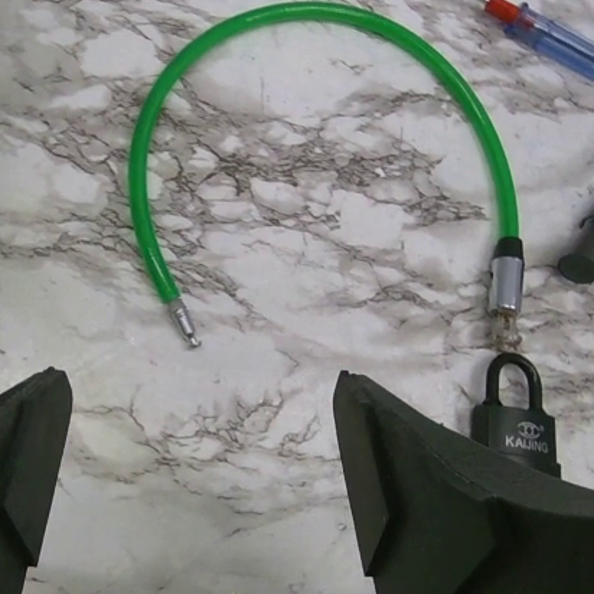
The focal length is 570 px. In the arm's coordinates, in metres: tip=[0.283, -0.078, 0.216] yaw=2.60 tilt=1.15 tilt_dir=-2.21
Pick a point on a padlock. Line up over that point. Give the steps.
Padlock: at (521, 434)
Going straight down, the gripper lands at: (146, 433)
Gap right in the image ≈ 0.238 m
Gap up in the image ≈ 0.000 m
Image right, in the arm's axes = (cos(yaw), sin(yaw)) = (cos(2.60), sin(2.60)) = (-0.857, 0.516)
Image up, in the arm's axes = (-sin(yaw), cos(yaw)) = (-0.516, -0.857)
Move = gap right * image right + gap up * image up = 0.238 * (-0.857, 0.516) + 0.000 * (-0.516, -0.857) = (-0.204, 0.123) m
New position = tip + move = (0.283, -0.078) + (-0.204, 0.123) = (0.079, 0.045) m
Distance to move = sqrt((-0.204)^2 + 0.123^2) = 0.238 m
Lined up before the move (within 0.02 m)? 0.238 >= 0.02, so no
